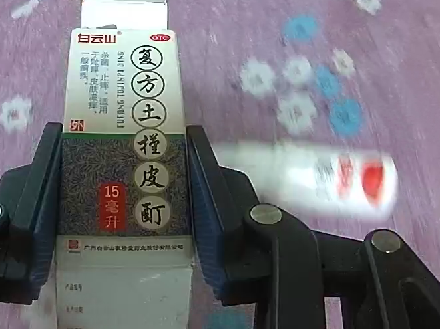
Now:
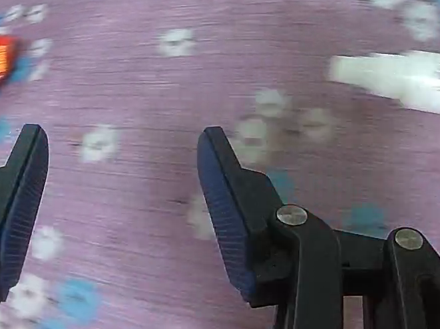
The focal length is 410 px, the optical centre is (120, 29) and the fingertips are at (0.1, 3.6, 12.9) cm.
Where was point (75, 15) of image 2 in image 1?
out of view
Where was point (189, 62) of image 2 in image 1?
[26, 137]
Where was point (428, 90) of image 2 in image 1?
[300, 185]
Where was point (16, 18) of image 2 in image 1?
out of view
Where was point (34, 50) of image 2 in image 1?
out of view
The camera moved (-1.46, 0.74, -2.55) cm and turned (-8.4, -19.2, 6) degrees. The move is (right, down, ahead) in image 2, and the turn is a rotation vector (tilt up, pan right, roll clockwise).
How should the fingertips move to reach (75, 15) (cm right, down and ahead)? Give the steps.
Same point in image 1: out of view, so can't triangulate
Depth ≈ 32.9 cm
Right of the camera = (x − centre x) × depth ÷ focal length = (75 − 120) × 32.9 ÷ 410 = -3.6 cm
Down from the camera = (y − centre y) × depth ÷ focal length = (15 − 29) × 32.9 ÷ 410 = -1.1 cm
Offset = (right, down, depth) − fingertips = (-3.6, -1.1, 32.9) − (0.1, 3.6, 12.9) = (-3.7, -4.7, 20.0) cm
Would closing now pinch that exact spot? no
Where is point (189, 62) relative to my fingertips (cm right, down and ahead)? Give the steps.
Same point in image 1: (26, 137)
Lens distortion: too large to triangulate
Depth ≈ 25.5 cm
Right of the camera = (x − centre x) × depth ÷ focal length = (189 − 120) × 25.5 ÷ 410 = 4.3 cm
Down from the camera = (y − centre y) × depth ÷ focal length = (62 − 29) × 25.5 ÷ 410 = 2.1 cm
Offset = (right, down, depth) − fingertips = (4.3, 2.1, 25.5) − (0.1, 3.6, 12.9) = (4.2, -1.5, 12.6) cm
Would closing now pinch that exact spot? no
